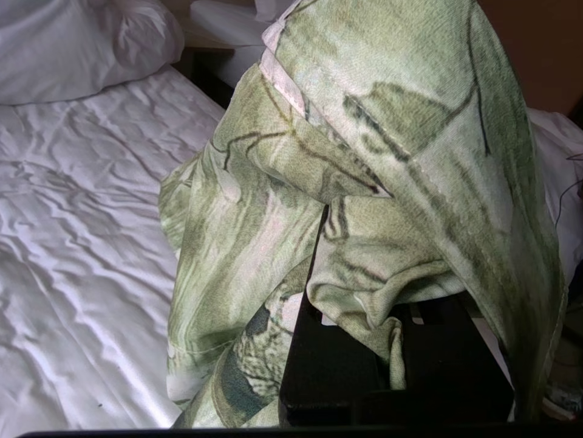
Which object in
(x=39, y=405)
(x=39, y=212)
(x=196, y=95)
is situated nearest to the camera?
(x=39, y=405)

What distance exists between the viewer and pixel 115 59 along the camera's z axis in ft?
3.05

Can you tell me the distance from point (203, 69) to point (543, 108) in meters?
1.76

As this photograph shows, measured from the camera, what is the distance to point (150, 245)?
24.39 inches

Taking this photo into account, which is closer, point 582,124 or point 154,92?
point 154,92

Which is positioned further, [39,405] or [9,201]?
[9,201]

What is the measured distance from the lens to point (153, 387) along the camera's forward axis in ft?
1.49

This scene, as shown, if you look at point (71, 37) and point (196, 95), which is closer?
point (71, 37)

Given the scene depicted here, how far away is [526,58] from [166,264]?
7.093ft

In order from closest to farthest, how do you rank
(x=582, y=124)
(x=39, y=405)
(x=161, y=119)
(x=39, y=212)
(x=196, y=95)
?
(x=39, y=405), (x=39, y=212), (x=161, y=119), (x=196, y=95), (x=582, y=124)

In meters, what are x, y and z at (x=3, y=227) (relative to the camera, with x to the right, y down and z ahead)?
(-0.400, 0.013, 0.581)

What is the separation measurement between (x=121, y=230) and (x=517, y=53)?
2.17 meters

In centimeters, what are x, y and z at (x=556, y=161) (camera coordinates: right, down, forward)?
(95.0, -20.6, 131.5)

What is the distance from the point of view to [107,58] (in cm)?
90.9

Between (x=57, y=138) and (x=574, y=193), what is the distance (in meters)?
1.40

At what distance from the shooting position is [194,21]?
1.93 m

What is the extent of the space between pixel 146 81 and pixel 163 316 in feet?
2.43

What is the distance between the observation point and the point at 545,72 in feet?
6.26

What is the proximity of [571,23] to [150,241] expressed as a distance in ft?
7.18

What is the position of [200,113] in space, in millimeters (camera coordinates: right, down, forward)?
(-226, -263, 1004)

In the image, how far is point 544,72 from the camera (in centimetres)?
191.1

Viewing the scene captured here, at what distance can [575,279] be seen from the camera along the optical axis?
110.0cm

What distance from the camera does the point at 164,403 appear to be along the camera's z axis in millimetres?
444
